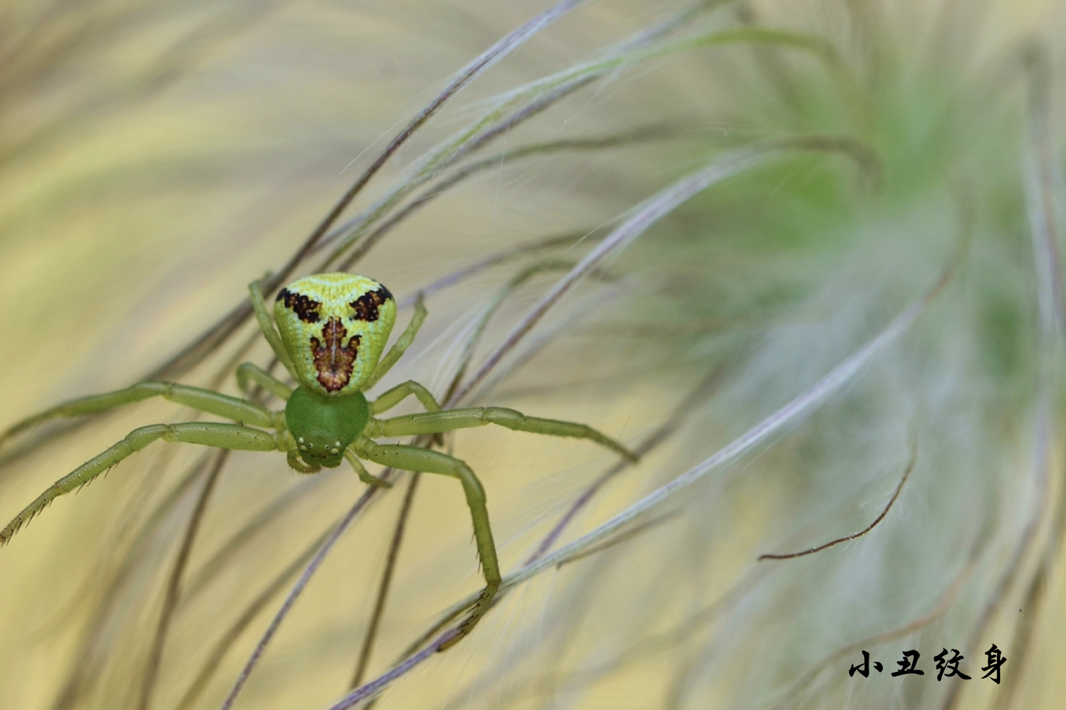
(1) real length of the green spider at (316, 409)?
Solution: Estimated 1.8 cm.
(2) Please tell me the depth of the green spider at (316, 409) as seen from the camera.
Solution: Its depth is about 4.6 cm.
